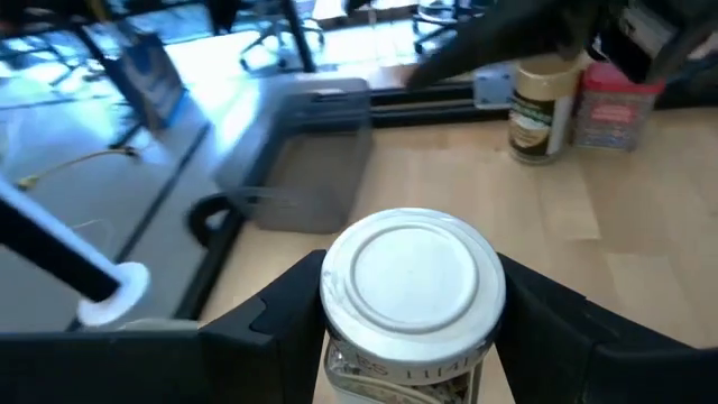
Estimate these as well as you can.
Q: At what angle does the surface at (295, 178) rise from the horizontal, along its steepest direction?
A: 0 degrees
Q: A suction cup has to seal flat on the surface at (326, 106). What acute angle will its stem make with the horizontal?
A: 20 degrees
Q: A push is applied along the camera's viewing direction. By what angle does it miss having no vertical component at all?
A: 46 degrees
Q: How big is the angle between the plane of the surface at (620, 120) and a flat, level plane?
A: 89 degrees
